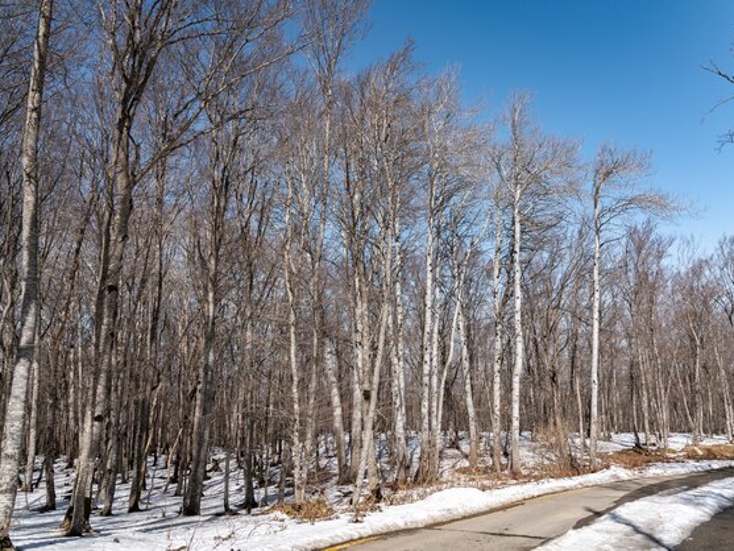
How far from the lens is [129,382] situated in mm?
23699

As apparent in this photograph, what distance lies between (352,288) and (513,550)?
8.39m

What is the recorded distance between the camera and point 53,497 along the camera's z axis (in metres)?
18.4

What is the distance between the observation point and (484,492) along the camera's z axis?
531 inches

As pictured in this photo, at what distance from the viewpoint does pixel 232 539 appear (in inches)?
318

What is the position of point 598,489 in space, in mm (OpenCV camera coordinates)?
(6658, 6145, 15005)

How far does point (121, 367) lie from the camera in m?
19.1

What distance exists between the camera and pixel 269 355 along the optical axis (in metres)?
21.0

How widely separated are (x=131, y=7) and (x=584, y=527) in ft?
39.7

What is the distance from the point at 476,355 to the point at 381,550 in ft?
108

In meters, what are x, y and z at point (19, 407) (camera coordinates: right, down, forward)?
(-4.77, 1.82, 7.12)

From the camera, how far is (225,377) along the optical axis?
90.7 ft

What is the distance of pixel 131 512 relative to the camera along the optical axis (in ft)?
59.9

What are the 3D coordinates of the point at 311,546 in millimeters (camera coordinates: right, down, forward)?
(-790, 3861, 7430)

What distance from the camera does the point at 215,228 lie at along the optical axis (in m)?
15.3

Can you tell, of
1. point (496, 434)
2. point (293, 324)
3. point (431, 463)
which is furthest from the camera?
point (496, 434)

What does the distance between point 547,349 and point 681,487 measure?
13137mm

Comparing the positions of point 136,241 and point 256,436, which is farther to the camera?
point 256,436

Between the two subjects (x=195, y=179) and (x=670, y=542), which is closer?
(x=670, y=542)

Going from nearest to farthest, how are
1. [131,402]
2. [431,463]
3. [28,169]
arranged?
[28,169], [431,463], [131,402]

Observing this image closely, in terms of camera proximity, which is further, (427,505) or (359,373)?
(359,373)

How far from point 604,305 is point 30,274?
36.2m

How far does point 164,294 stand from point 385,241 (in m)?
19.5
